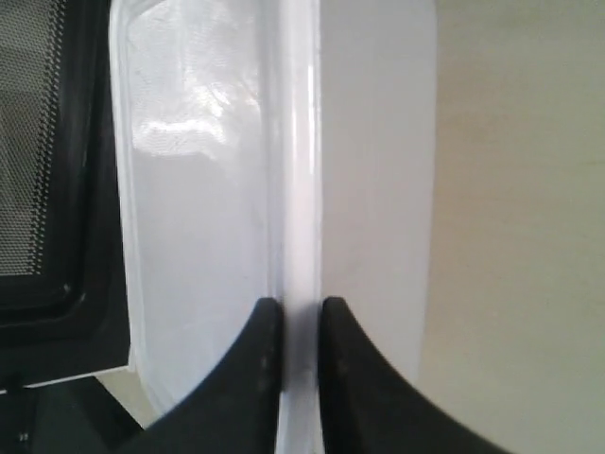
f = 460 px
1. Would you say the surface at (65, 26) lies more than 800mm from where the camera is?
No
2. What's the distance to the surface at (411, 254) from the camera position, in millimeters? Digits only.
207
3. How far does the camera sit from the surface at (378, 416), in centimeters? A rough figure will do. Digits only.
7
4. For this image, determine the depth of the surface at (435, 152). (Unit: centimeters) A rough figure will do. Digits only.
21
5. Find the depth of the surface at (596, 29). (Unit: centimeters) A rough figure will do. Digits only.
17
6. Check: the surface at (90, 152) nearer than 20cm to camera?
No
